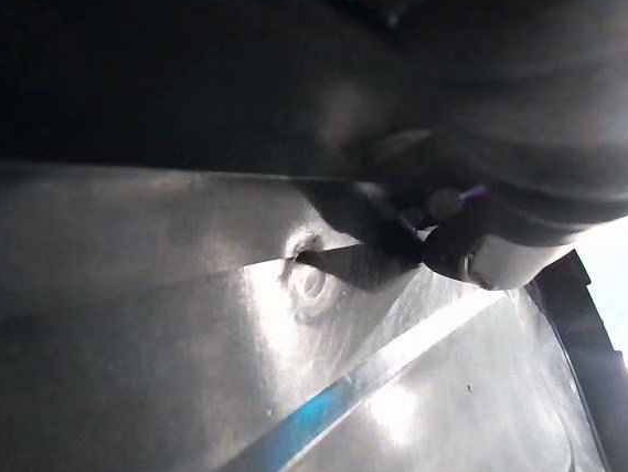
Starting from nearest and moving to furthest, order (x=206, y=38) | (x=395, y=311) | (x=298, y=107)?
(x=206, y=38) → (x=298, y=107) → (x=395, y=311)

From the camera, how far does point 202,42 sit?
0.208 ft

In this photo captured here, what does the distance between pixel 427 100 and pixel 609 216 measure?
63 millimetres

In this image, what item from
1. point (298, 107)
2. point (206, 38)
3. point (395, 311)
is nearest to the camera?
point (206, 38)

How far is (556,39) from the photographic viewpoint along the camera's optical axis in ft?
0.198

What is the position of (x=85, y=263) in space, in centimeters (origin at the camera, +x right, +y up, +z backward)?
(-5.2, -0.6, -7.8)

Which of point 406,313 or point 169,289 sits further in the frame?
point 406,313

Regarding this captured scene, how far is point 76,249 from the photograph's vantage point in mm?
77

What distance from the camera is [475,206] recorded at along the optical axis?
0.133 metres

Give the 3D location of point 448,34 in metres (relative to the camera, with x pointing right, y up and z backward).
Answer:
(0.026, 0.038, -0.064)

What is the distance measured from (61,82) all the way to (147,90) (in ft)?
0.085

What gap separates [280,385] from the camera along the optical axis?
107 millimetres

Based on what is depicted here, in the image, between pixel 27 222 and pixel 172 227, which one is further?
pixel 172 227

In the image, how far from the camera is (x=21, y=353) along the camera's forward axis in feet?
0.226

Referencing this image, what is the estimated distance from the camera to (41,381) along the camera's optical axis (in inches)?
2.77

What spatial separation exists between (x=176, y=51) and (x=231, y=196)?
0.147ft

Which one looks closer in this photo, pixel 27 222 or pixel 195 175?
pixel 27 222

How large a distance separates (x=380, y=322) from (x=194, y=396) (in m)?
0.073

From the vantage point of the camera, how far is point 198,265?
9.6 cm

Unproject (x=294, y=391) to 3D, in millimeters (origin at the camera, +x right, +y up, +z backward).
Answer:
(-6, -51, -109)

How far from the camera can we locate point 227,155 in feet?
0.310

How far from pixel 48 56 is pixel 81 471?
82 millimetres
